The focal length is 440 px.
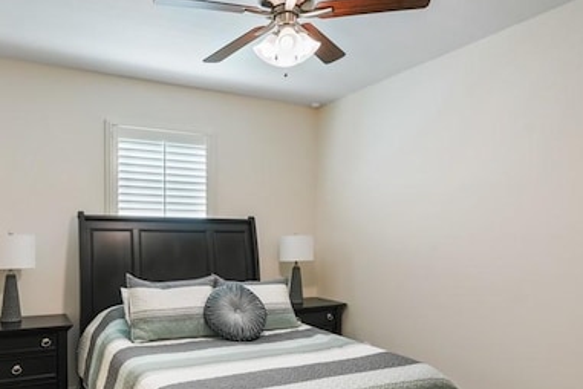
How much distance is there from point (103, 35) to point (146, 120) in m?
0.94

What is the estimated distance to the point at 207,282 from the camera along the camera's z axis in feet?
10.7

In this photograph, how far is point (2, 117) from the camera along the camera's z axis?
3183 millimetres

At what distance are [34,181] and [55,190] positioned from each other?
6.9 inches

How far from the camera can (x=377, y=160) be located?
4152 millimetres

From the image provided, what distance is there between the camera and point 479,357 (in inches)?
126

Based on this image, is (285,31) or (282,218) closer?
(285,31)

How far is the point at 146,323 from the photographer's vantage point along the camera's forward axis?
2.63 metres

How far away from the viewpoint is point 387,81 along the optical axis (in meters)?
4.10

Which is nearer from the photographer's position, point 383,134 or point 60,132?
point 60,132

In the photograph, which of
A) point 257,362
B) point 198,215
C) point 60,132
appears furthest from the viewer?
point 198,215

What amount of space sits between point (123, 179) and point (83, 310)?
1.16 m

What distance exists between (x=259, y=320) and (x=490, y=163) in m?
1.91

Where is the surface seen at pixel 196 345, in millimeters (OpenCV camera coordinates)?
(-580, 922, 2550)

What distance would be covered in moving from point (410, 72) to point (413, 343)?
7.20ft

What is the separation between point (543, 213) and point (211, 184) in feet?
8.42

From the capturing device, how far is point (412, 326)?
12.0 feet

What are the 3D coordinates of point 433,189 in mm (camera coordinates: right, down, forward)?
(1067, -23, 3638)

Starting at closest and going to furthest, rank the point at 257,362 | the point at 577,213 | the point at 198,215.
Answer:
the point at 257,362
the point at 577,213
the point at 198,215

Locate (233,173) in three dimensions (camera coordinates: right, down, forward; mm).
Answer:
(-583, -194, 4288)

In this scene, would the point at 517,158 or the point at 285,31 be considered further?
the point at 517,158

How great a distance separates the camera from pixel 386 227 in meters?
3.99

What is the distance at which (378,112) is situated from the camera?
13.7ft
